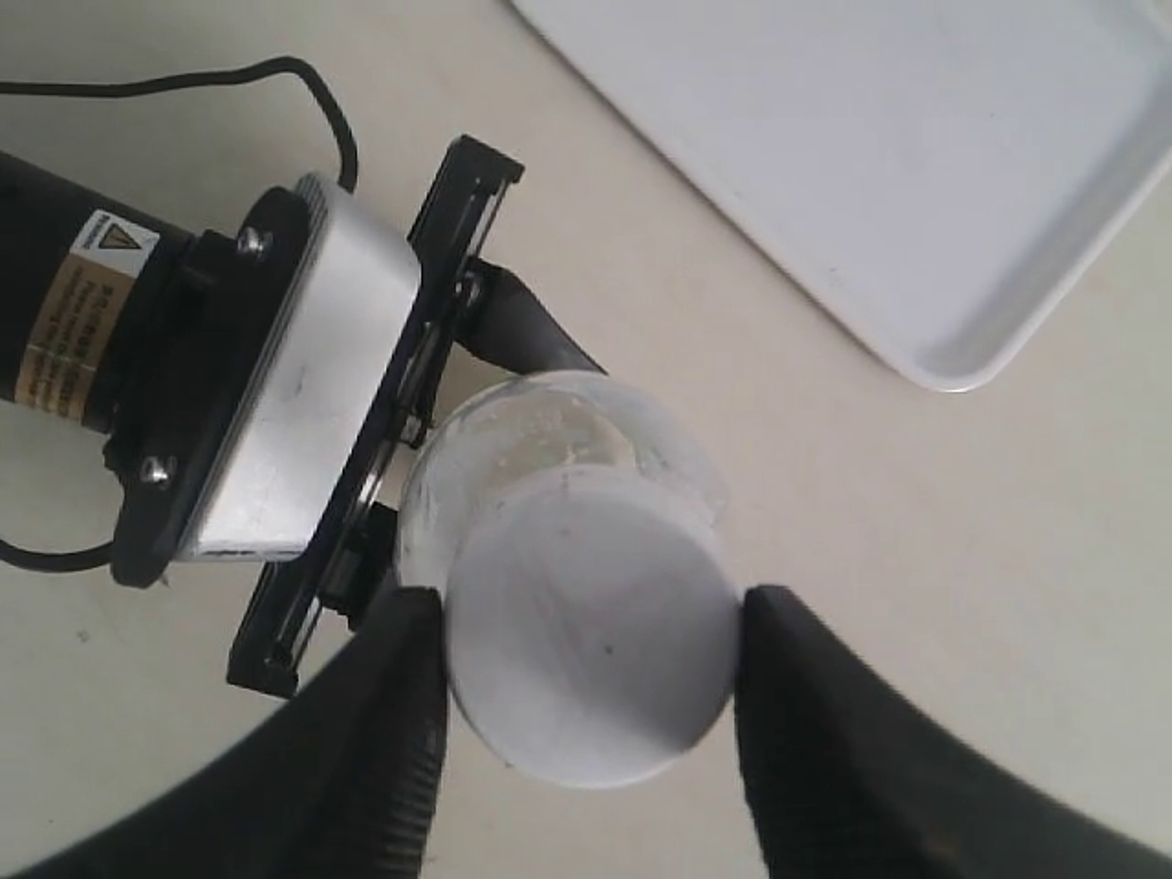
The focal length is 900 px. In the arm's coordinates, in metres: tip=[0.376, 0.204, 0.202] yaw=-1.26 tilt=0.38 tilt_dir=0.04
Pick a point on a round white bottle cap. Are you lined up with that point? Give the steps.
Round white bottle cap: pixel (596, 599)
Spot straight below the gripper: (594, 658)
Offset right in the image: about 0.001 m
Offset up in the image: about 0.008 m
Image right, in the arm's axes = (cos(yaw), sin(yaw)) = (cos(-1.26), sin(-1.26)) = (0.306, -0.952)
Image up, in the arm's axes = (-sin(yaw), cos(yaw)) = (0.952, 0.306)
Move = offset right * image right + offset up * image up = 0.001 * (0.306, -0.952) + 0.008 * (0.952, 0.306) = (0.008, 0.001) m
Target = tip + move = (0.376, 0.204) + (0.008, 0.001) = (0.384, 0.205) m
Distance to move = sqrt(0.008^2 + 0.001^2) = 0.008 m
Lined up (within 0.02 m)? 0.008 < 0.02, so yes
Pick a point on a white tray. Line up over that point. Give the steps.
White tray: pixel (934, 160)
Spot straight below the gripper: (594, 658)
Offset right in the image: about 0.172 m
Offset up in the image: about 0.140 m
Image right, in the arm's axes = (cos(yaw), sin(yaw)) = (cos(-1.26), sin(-1.26)) = (0.306, -0.952)
Image up, in the arm's axes = (-sin(yaw), cos(yaw)) = (0.952, 0.306)
Move = offset right * image right + offset up * image up = 0.172 * (0.306, -0.952) + 0.140 * (0.952, 0.306) = (0.186, -0.121) m
Target = tip + move = (0.376, 0.204) + (0.186, -0.121) = (0.562, 0.083) m
Distance to move = sqrt(0.186^2 + (-0.121)^2) = 0.222 m
Lined up already (within 0.02 m)? 0.222 >= 0.02, so no
